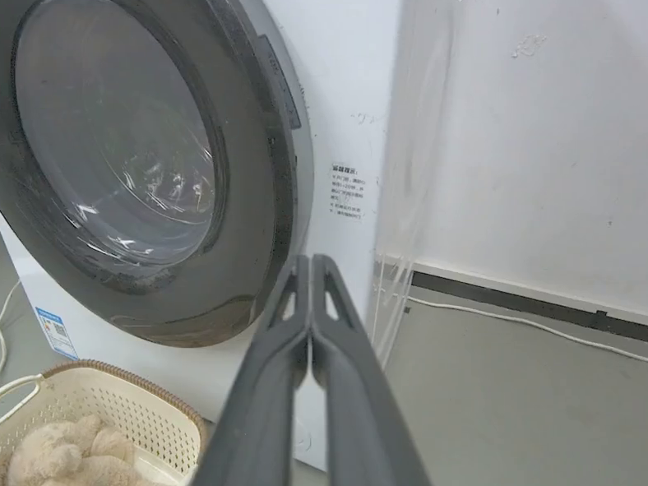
Q: Distance of the spot at (x=149, y=356) relative to the spot at (x=516, y=404)? Use m.
A: 0.629 m
Q: Which has more distance from the camera: the spot at (x=311, y=460) or the spot at (x=418, y=24)?
A: The spot at (x=311, y=460)
Q: Find a wall. Give the pixel, then the depth in m.
A: (x=599, y=117), 0.704 m
